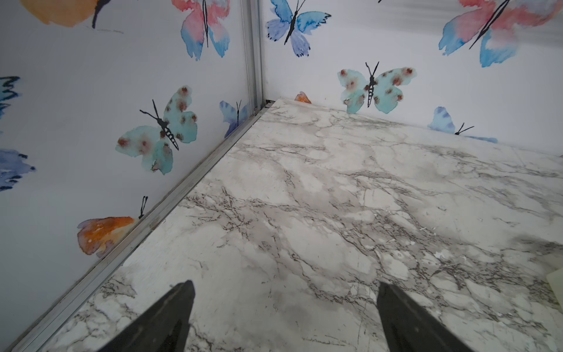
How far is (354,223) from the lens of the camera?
0.841 feet

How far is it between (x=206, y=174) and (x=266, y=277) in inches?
7.48

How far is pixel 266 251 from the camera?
8.95 inches

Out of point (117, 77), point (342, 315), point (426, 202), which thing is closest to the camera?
point (342, 315)

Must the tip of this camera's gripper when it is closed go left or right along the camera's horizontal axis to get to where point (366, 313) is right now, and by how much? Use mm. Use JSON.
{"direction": "right", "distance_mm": 78}

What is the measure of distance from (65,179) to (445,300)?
41.8 cm

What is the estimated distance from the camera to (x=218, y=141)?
17.32 inches

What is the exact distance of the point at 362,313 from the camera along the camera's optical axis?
0.189 metres

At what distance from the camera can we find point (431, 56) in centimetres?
35.9

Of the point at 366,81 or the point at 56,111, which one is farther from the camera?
the point at 366,81

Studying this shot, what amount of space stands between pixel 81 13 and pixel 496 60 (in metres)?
0.574

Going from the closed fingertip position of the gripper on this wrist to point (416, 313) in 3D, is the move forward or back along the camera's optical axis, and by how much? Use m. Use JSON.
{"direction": "back", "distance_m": 0.024}

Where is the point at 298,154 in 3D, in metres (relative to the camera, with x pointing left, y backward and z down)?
(-0.026, -0.350, -0.041)

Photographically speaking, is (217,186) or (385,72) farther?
(385,72)

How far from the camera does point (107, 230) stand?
265 millimetres

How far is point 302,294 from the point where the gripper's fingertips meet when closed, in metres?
0.120

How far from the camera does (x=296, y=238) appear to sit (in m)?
0.240

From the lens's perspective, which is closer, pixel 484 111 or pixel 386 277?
pixel 386 277

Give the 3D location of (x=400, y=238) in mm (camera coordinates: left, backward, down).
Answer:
(-144, -244, 69)

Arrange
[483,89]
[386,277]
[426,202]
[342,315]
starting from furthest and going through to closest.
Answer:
[483,89], [426,202], [386,277], [342,315]

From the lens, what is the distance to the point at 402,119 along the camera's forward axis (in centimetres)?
43.8

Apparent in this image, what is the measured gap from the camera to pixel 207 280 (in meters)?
0.205

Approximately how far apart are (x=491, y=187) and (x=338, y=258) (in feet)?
0.943

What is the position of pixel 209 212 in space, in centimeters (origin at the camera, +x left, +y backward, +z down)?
(9.8, -26.0, 4.1)

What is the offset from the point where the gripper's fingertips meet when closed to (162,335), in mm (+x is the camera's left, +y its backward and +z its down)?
(48, 17, 7)

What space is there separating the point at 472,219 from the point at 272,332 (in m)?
0.292

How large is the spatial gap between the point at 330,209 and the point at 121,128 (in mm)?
293
